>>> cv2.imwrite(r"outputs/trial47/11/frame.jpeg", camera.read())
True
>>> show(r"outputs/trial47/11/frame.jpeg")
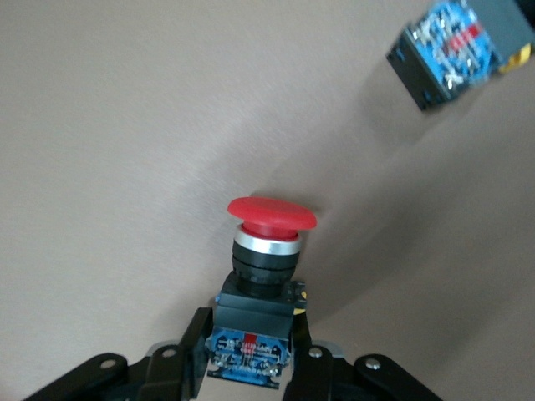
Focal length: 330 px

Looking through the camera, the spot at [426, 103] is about 5.9 inches away.
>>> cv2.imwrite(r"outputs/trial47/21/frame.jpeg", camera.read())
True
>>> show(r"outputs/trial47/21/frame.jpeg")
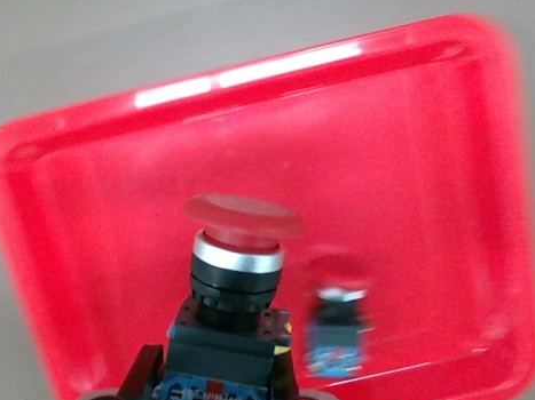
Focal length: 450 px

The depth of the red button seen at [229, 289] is 5.3 inches.
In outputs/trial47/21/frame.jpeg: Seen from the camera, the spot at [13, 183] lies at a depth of 10.6 inches.
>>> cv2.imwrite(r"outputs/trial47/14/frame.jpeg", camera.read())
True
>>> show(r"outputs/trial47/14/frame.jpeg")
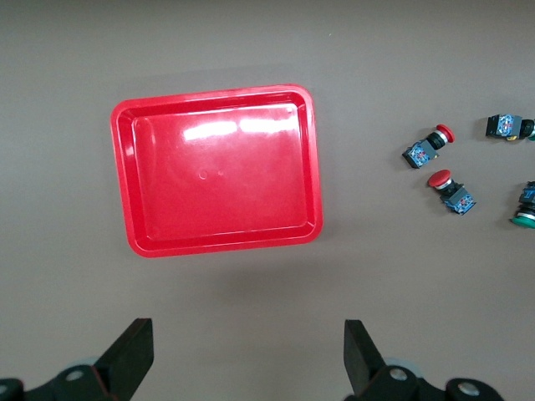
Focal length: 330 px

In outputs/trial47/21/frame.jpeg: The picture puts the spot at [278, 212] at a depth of 6.1 inches.
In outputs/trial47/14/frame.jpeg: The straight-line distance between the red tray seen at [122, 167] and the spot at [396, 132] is 18.4 inches.
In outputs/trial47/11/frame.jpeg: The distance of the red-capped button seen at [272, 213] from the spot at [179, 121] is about 2.9 inches.
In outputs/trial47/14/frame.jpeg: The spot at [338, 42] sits 21.2 inches from the camera.
